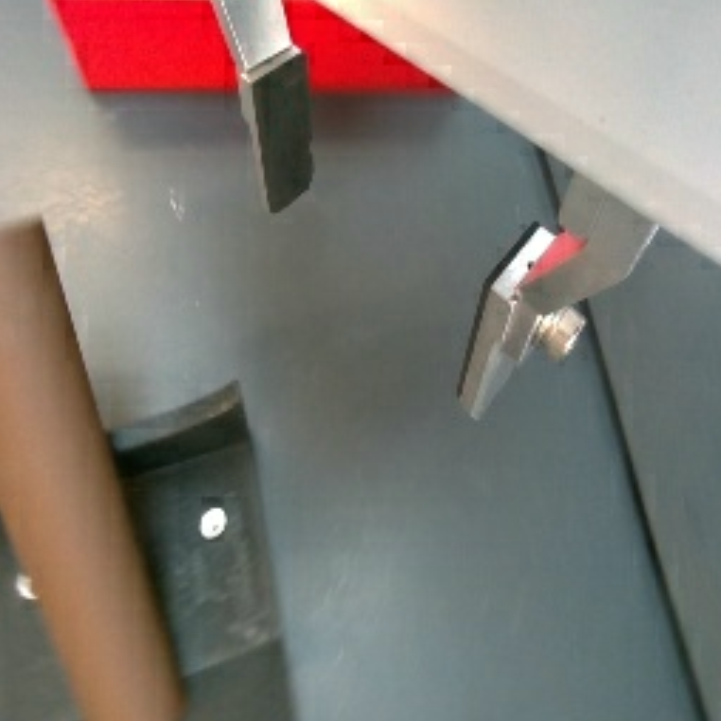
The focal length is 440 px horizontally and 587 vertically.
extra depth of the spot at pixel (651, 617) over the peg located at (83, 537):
10.6 cm
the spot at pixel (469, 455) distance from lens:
24.5 cm
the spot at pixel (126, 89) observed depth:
25.0 cm
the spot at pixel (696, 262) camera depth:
24.0 cm
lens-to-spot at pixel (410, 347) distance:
25.1 cm
